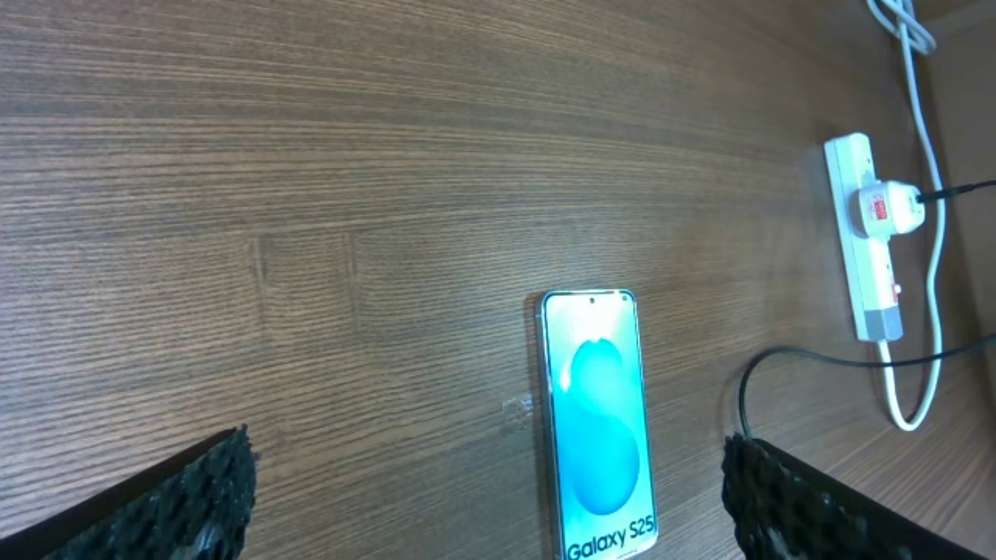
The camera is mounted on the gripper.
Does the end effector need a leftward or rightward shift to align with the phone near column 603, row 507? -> right
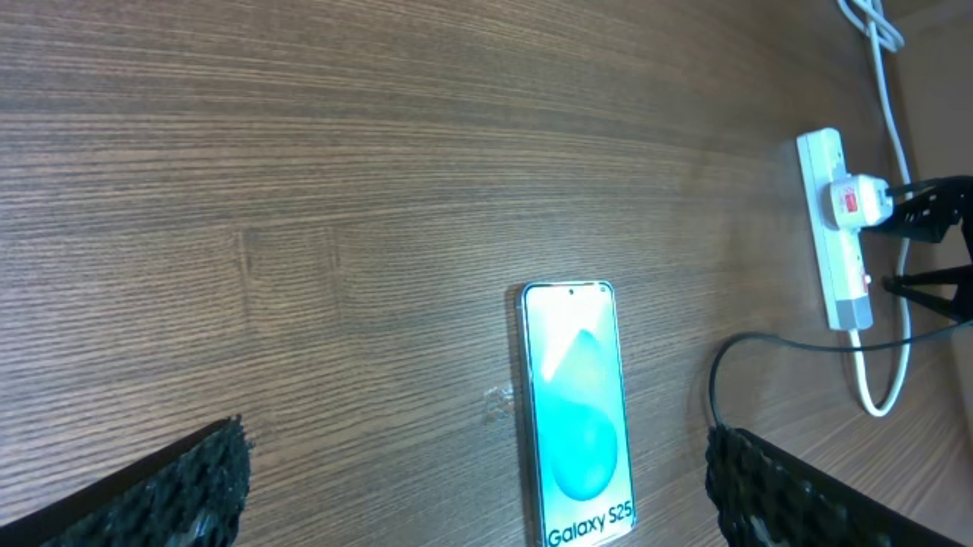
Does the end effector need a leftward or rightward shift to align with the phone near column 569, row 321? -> right
